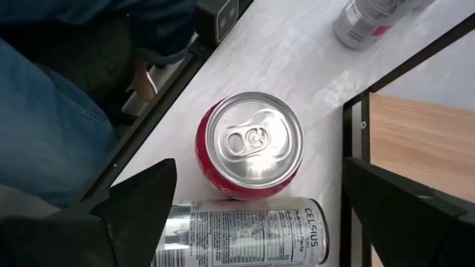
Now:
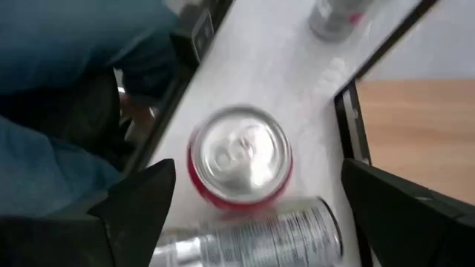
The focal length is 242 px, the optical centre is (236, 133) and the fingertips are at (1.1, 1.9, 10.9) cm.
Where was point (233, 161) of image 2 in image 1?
[245, 145]
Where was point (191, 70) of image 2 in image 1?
[208, 50]
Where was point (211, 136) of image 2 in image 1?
[227, 116]
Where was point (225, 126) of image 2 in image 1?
[243, 109]
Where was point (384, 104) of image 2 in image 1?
[393, 120]
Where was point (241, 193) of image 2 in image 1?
[247, 180]
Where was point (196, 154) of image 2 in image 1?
[208, 131]
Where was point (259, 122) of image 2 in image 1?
[277, 112]
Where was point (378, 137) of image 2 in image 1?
[381, 151]
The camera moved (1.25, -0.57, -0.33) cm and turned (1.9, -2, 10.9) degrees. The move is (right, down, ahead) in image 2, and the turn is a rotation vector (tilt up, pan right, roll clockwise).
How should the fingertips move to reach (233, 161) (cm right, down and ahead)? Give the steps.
Same point in image 1: (245, 145)
Lens distortion: small
Corrected for the turn = (245, 145) rotated by (-1.9, 2, -10.9) degrees = (256, 150)
Disparity in x = 256 - 233 = 23 px
Pixels from centre = 256 - 236 = 20 px
Depth = (focal length * move right - pixels from centre * move ahead) / disparity = (242 * 1.25 - 20 * (-0.33)) / 23 = (302.5 - (-6.6)) / 23 = 309.1 / 23 = 13.4 cm
Right of the camera = (x - centre x) * depth / focal length = (233 - 236) * 13.4 / 242 = -0.2 cm
Down from the camera = (y - centre y) * depth / focal length = (161 - 133) * 13.4 / 242 = 1.6 cm
Offset = (right, down, depth) - fingertips = (-0.2, 1.6, 13.4) - (1.1, 1.9, 10.9) = (-1.3, -0.3, 2.5) cm
Between the fingers? no
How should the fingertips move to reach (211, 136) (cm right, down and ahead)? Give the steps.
Same point in image 1: (227, 116)
Lens distortion: small
Corrected for the turn = (227, 116) rotated by (-1.9, 2, -10.9) degrees = (233, 125)
Disparity in x = 233 - 211 = 22 px
Pixels from centre = 233 - 236 = -3 px
Depth = (focal length * move right - pixels from centre * move ahead) / disparity = (242 * 1.25 - (-3) * (-0.33)) / 22 = (302.5 - 0.99) / 22 = 301.51 / 22 = 13.7 cm
Right of the camera = (x - centre x) * depth / focal length = (211 - 236) * 13.7 / 242 = -1.4 cm
Down from the camera = (y - centre y) * depth / focal length = (136 - 133) * 13.7 / 242 = 0.2 cm
Offset = (right, down, depth) - fingertips = (-1.4, 0.2, 13.7) - (1.1, 1.9, 10.9) = (-2.5, -1.7, 2.8) cm
Between the fingers? no
